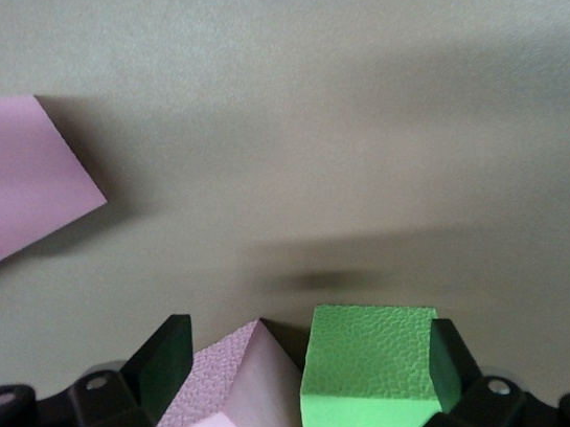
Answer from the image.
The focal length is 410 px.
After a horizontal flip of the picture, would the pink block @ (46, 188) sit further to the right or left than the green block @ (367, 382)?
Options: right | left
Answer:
right
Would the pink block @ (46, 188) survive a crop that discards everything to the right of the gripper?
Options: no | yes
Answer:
yes
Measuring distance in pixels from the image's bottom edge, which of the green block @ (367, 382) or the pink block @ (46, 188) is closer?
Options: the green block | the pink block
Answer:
the green block
